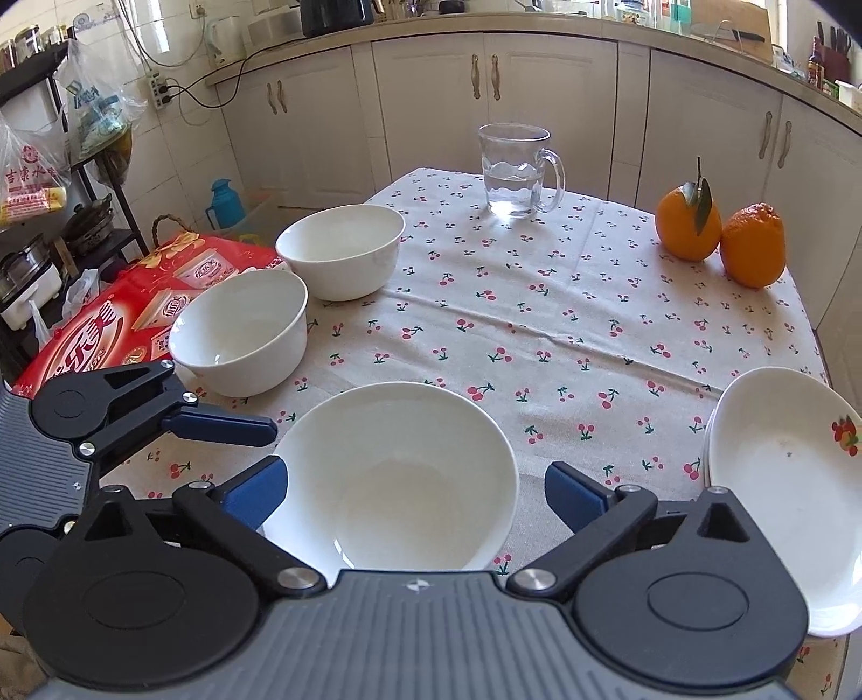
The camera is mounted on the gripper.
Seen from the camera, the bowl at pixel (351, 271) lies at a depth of 11.7 in.
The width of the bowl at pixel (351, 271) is 3.5 in.
